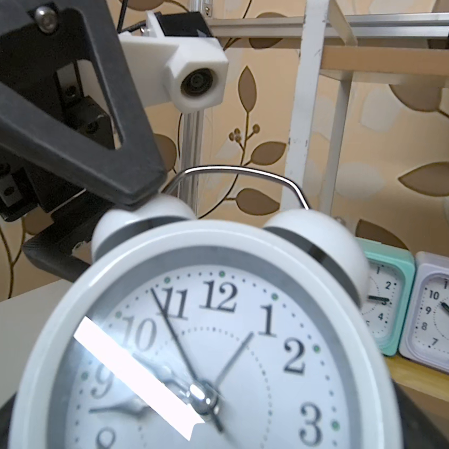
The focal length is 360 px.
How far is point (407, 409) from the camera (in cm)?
7.7
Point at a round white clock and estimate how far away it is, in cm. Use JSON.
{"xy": [207, 405], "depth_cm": 7.1}
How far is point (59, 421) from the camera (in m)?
0.07
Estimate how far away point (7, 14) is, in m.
0.11
